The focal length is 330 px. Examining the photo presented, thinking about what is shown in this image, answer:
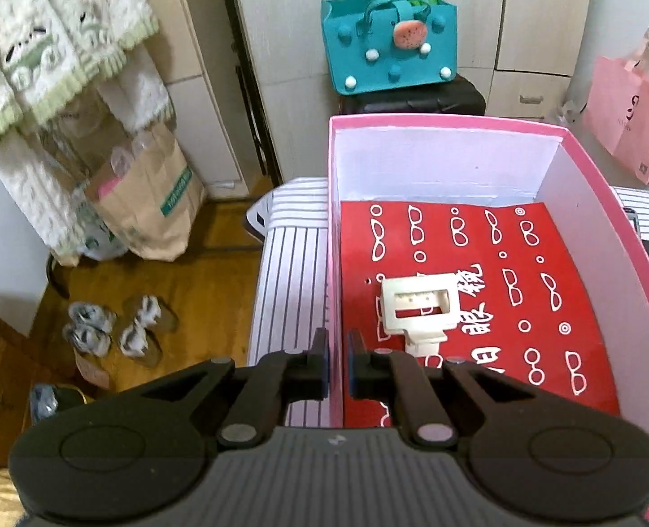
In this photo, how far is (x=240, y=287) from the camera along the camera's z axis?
107.5cm

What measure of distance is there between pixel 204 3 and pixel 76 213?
2.327 ft

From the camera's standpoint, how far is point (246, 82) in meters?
0.89

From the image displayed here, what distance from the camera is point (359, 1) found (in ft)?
1.98

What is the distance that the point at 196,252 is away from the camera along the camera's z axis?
1.10 metres

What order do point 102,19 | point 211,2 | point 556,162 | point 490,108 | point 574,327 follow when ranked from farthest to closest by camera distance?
1. point 490,108
2. point 211,2
3. point 102,19
4. point 556,162
5. point 574,327

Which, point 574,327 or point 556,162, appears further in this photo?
point 556,162

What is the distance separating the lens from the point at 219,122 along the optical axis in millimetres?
1010

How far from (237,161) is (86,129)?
1.932 ft

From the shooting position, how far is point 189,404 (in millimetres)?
68

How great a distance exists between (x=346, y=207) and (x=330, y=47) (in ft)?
1.65

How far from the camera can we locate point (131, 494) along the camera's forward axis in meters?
0.04

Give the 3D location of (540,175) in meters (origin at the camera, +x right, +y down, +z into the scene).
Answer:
(0.205, -0.083, 0.263)

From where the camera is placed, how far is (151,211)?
84.5 cm

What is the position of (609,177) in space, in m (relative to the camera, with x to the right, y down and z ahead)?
(0.920, -0.276, 0.762)

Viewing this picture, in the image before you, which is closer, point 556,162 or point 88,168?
point 556,162

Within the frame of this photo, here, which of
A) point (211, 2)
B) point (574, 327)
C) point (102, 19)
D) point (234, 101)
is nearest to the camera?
point (574, 327)

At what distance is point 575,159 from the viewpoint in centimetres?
21.3

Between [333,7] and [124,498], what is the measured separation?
2.800 ft

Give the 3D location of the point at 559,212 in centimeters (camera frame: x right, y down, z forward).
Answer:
(21.6, -4.6, 25.1)

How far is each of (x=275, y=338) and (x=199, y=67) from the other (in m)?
0.94

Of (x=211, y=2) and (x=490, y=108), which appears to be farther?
(x=490, y=108)

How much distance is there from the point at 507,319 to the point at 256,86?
90.1 centimetres
